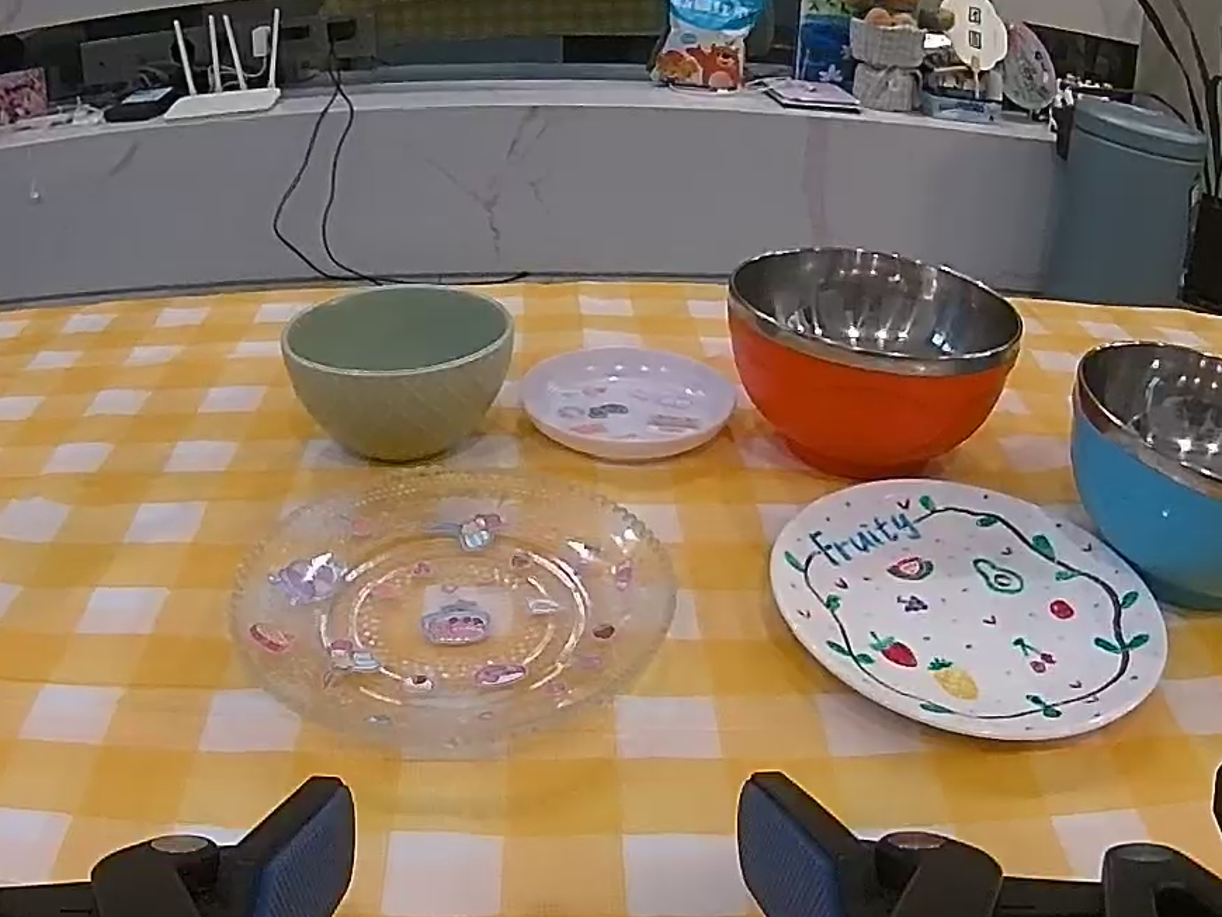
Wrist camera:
Tell me if the green bowl at x=433, y=385 would slide into a 20 cm opening without touching the sides. Yes.
Which of the green bowl at x=433, y=385 or the grey bin is the shorter distance from the camera? green bowl
Depth estimate for the white patterned plate at x=962, y=607, please. I need it in cm. Digits only. 33.6
